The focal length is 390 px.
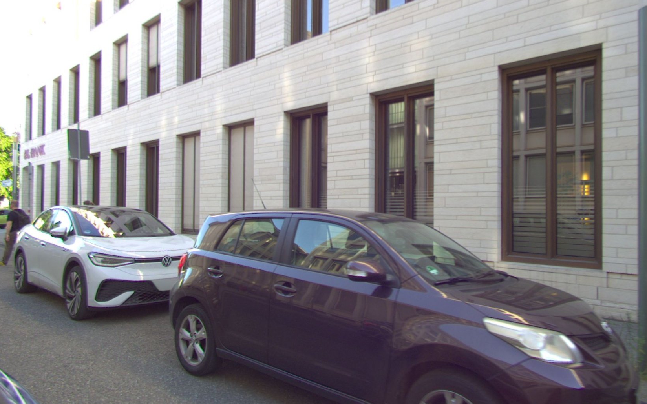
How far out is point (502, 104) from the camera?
6108 mm

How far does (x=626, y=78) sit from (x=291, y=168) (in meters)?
6.31

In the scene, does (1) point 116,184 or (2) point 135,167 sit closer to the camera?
(2) point 135,167

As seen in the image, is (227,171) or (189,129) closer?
(227,171)

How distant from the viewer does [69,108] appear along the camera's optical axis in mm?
18482

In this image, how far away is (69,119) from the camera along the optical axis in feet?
60.6

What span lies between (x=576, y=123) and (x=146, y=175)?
13365mm

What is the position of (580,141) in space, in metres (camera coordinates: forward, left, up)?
(10.03, -6.65, 1.54)

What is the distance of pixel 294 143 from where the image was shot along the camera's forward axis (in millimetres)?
9248

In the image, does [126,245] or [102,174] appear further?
[102,174]

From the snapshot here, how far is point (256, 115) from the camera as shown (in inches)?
383

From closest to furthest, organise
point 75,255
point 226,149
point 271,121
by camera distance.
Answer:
point 75,255
point 271,121
point 226,149

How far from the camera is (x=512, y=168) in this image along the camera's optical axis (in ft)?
20.3

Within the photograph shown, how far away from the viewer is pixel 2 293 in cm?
722

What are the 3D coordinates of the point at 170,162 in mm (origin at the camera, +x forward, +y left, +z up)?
(12341, 4781, 1205)

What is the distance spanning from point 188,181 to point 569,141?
1080cm

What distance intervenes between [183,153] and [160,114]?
1.77 metres

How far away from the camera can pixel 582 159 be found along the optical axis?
410 inches

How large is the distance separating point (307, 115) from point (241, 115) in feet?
6.34

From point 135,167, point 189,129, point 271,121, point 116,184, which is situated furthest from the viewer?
point 116,184

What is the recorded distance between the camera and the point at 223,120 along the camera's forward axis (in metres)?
10.6

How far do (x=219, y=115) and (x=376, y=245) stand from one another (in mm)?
7986

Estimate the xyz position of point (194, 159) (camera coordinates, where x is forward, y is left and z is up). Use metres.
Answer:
(11.91, 3.89, 1.27)
